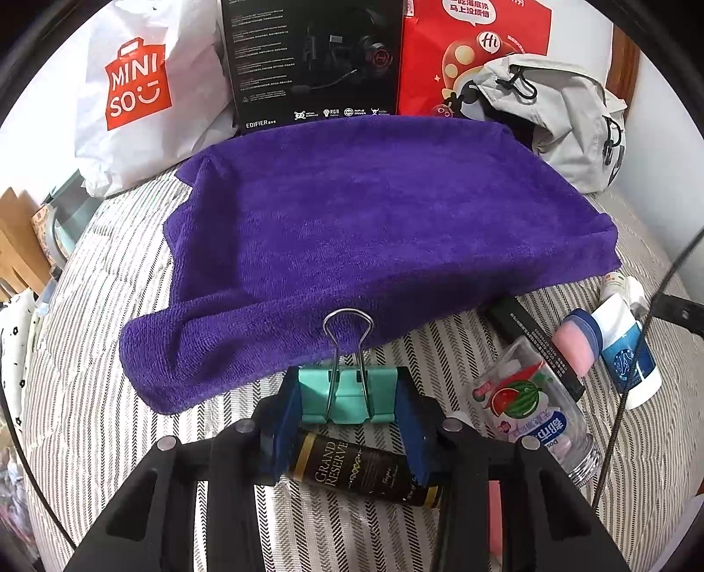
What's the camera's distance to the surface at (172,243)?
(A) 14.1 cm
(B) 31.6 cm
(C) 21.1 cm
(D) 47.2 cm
A
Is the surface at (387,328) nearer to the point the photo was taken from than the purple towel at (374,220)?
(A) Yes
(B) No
A
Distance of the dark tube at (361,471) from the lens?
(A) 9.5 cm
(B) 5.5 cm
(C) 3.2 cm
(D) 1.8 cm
A
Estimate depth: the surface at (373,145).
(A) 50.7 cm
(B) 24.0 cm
B
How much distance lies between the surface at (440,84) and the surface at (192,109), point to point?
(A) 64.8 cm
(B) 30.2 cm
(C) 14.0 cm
B
